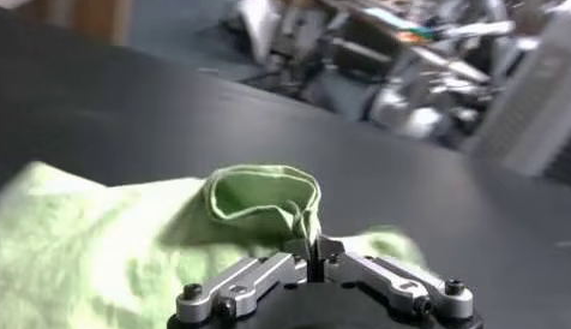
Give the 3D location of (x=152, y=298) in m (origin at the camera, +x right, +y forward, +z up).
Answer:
(-0.083, 0.250, -0.083)

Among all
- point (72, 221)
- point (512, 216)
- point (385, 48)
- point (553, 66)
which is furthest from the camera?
point (385, 48)

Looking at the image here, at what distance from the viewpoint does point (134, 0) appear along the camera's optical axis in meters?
3.419

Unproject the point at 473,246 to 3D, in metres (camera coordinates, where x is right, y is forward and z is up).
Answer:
(0.229, 0.474, -0.100)

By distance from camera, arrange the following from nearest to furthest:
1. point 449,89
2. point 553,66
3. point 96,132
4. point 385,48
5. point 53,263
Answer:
point 53,263
point 96,132
point 553,66
point 449,89
point 385,48

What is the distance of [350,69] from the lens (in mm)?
4071

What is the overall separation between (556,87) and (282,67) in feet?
5.041

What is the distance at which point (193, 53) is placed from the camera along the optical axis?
290.2 cm

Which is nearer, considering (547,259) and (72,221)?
(72,221)

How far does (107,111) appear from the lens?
41.9 cm

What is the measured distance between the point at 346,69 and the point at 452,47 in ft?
5.134

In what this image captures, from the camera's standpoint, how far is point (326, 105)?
303.5 centimetres

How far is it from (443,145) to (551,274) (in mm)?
3056

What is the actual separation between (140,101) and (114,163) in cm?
12.6

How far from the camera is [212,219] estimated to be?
30.4 centimetres

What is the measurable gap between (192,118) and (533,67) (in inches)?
55.68

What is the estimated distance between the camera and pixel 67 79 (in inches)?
17.19

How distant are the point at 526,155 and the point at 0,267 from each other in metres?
1.439

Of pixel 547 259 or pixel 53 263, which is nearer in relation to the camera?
pixel 53 263

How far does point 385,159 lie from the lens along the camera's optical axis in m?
0.582

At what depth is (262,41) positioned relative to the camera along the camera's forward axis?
321.5 cm

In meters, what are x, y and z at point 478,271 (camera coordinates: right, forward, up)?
(0.214, 0.433, -0.119)

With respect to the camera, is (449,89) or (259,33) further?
(259,33)
